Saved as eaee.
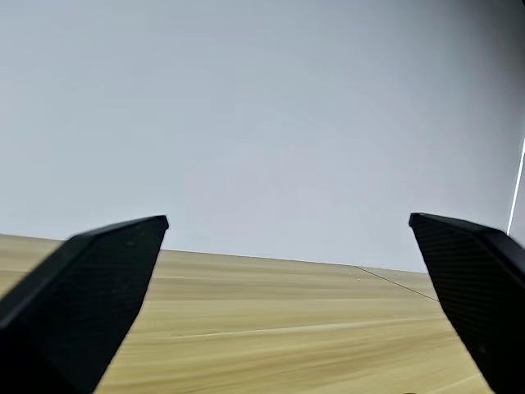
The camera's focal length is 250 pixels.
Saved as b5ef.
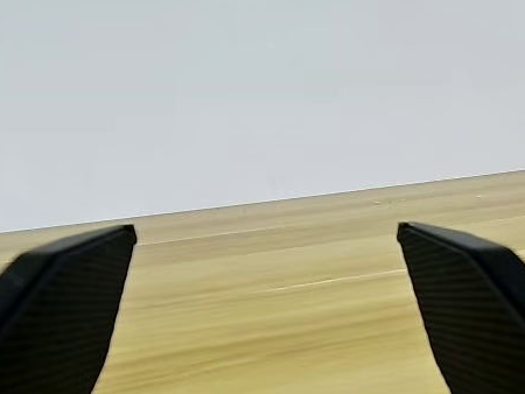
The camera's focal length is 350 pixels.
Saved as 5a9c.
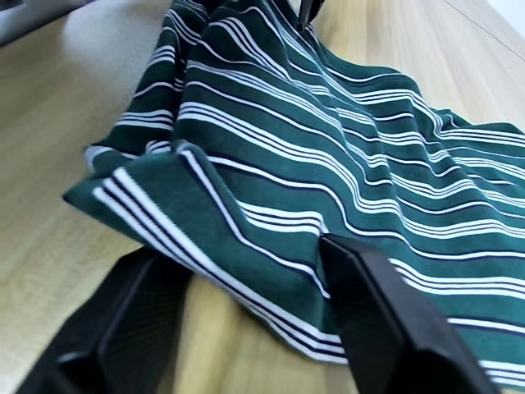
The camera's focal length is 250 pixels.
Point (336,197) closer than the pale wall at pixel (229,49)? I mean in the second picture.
no
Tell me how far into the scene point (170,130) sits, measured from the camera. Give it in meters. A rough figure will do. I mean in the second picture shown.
roughly 0.57 m
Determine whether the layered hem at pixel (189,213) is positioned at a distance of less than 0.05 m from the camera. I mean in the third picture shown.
no
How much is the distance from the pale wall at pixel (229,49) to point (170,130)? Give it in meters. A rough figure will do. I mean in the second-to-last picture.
roughly 0.16 m
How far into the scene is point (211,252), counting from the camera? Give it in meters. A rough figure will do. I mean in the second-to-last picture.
roughly 0.47 m
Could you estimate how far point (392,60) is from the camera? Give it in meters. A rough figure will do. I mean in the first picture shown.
roughly 0.86 m
